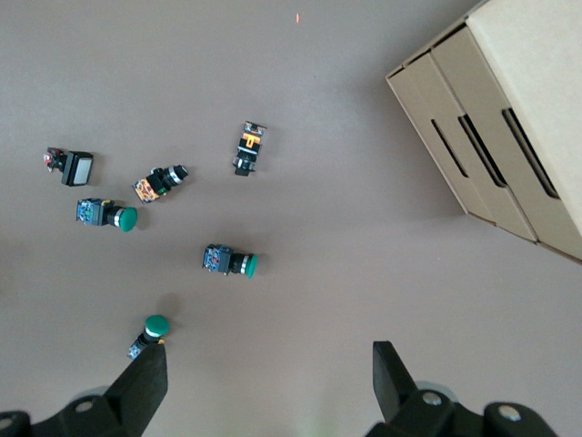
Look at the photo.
Let me know the depth of the surface at (x=403, y=156). No need to be exact. -> Looks like 52 centimeters.
Say the depth of the surface at (x=36, y=35). No need to be exact. -> Maybe 49 centimeters.
Please report the distance between the lens and the surface at (x=50, y=215). No need to be exact. -> Approximately 55 centimeters.
camera to the surface at (x=454, y=301) distance pls
No need to be exact. -> That's 57 centimeters.
Please report the distance between the lens and the surface at (x=26, y=60). No need to be exact. -> It's roughly 50 centimeters from the lens.
